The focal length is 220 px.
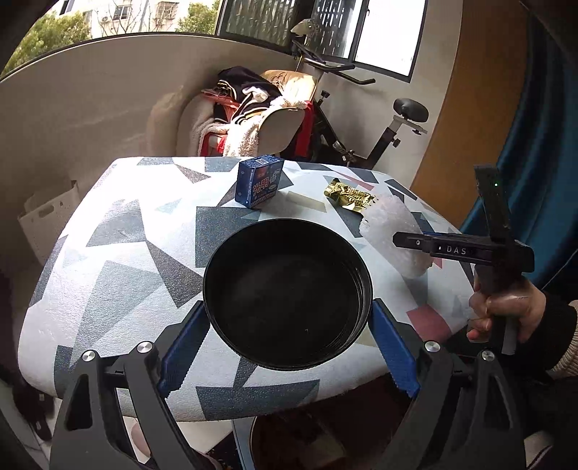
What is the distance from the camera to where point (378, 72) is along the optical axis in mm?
1106

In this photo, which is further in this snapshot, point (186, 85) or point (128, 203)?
point (186, 85)

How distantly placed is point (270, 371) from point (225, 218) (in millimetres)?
254

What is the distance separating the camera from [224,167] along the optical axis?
521mm

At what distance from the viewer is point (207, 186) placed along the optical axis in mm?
435

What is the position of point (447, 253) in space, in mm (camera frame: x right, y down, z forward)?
(159, 13, 179)

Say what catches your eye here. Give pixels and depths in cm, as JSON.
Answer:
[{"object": "patterned table", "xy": [119, 253], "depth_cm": 25.2}, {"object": "round black plastic bin", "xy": [287, 293], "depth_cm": 13.8}]

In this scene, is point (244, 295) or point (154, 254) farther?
point (154, 254)

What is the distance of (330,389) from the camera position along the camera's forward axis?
18.8cm

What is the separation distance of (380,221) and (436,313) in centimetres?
17.9

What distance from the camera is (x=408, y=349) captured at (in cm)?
7.4

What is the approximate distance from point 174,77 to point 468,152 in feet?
4.58

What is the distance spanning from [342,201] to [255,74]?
39.95 inches

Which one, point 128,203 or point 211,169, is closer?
point 128,203

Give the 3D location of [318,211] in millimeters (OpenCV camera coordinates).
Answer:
(60, -58, 437)

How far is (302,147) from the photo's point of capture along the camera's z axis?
1.17 m

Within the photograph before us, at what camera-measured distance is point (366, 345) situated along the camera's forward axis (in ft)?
0.75

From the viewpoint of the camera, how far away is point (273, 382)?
0.596 ft
